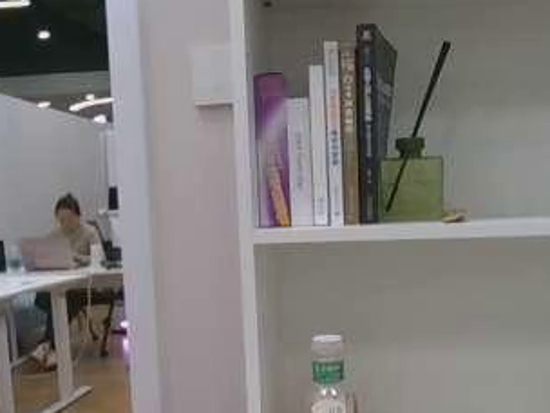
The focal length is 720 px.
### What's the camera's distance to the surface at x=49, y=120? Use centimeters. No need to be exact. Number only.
645

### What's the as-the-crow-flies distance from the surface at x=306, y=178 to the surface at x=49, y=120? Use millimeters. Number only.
5900

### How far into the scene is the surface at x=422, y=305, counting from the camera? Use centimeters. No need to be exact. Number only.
111

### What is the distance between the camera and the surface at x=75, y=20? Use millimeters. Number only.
6158

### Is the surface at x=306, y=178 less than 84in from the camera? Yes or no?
yes

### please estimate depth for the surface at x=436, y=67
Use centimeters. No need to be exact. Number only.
101

